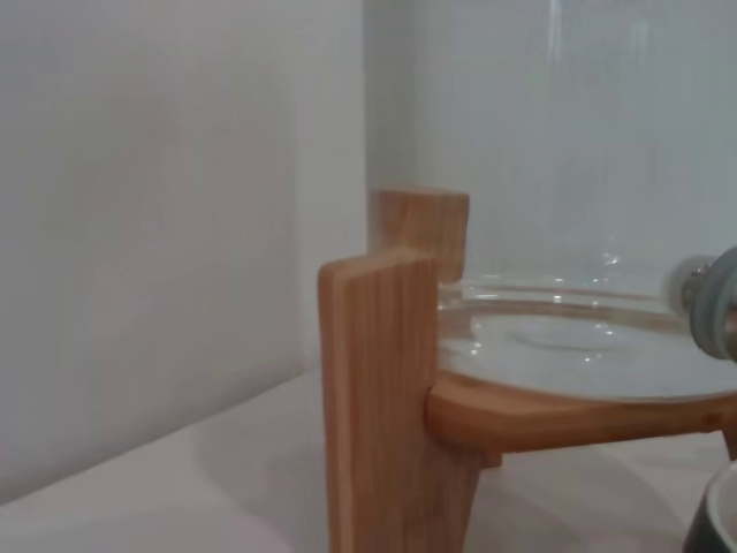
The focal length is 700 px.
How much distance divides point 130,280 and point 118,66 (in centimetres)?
10.6

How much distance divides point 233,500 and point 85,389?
0.322 feet

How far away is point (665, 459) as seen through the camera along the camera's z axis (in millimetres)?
375

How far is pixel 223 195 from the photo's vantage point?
0.394 metres

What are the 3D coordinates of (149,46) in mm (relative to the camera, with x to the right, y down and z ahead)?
(-101, -112, 339)

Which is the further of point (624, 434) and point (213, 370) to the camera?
point (213, 370)

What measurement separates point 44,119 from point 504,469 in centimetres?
27.9

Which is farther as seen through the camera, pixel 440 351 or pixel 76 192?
pixel 76 192

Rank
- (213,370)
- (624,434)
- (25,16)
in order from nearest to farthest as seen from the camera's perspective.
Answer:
(624,434), (25,16), (213,370)

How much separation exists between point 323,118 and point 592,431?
290 mm

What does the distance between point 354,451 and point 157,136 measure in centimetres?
21.7

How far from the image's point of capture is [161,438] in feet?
1.277

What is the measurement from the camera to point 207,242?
0.394 m

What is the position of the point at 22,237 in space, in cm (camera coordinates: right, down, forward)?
(-15.3, -1.9, 32.0)

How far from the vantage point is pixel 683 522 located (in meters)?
0.322

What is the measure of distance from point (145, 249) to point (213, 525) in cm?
14.3

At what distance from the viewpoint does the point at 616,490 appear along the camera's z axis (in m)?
0.348

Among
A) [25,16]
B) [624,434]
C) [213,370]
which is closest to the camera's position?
[624,434]

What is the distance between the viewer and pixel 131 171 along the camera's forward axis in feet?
1.147

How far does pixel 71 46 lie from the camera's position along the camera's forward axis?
0.313 meters

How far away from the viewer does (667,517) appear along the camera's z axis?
1.067 feet

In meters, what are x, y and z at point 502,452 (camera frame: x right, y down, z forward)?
(0.041, 0.050, 0.203)
